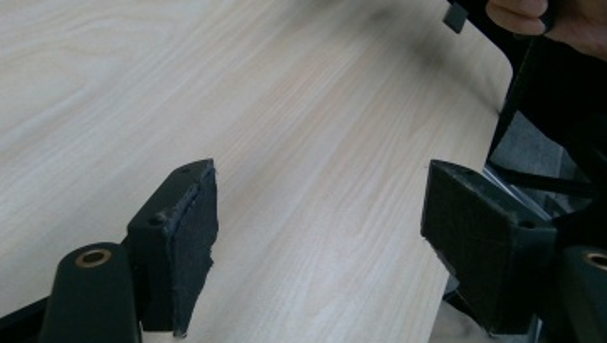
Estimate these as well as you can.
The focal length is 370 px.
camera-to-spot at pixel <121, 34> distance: 19.9 cm.
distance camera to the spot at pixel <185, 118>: 19.6 cm.
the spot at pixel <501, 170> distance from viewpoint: 129.9 cm.
